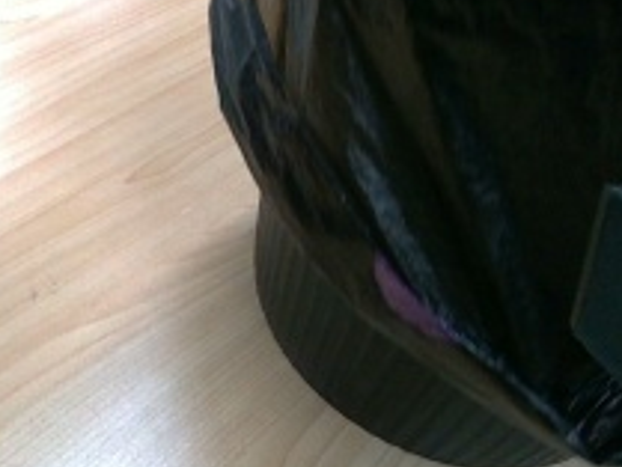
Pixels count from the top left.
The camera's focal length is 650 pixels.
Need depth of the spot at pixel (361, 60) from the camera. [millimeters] Estimated at 148mm.
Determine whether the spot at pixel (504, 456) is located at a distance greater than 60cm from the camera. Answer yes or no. no
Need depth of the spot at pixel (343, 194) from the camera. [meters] Depth: 0.163m.
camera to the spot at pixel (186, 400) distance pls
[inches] I'd say 10.9in.
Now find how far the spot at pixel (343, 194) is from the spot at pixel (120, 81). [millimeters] About 284mm.
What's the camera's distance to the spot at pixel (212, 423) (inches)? It's about 10.7in away.
